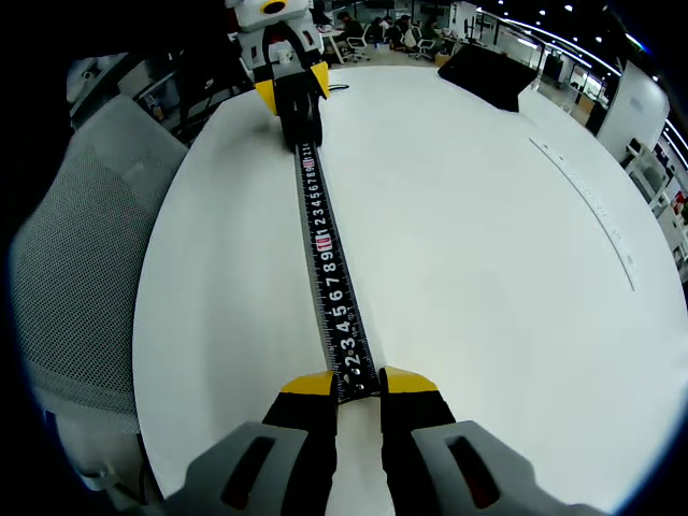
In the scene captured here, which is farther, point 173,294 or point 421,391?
point 173,294

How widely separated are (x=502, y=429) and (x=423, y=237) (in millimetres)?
155

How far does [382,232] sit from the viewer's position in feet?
0.56

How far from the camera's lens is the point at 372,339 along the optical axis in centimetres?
13.4

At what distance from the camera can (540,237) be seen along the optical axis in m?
0.16

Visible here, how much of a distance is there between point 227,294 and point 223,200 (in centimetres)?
11.2

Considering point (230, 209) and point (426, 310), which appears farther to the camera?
point (230, 209)

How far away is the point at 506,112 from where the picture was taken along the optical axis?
305 mm

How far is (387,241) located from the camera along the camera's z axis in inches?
6.60

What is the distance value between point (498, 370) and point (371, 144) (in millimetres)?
247

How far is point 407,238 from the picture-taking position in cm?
16.8

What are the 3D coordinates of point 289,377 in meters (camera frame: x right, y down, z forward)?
(-0.039, 0.071, 0.125)

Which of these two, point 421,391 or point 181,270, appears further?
point 181,270

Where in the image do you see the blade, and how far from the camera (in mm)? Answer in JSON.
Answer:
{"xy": [330, 281], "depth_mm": 146}

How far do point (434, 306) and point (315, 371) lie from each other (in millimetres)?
86

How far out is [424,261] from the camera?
0.16 metres

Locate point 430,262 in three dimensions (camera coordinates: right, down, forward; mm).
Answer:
(56, 0, 157)

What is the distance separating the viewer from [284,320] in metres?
0.14
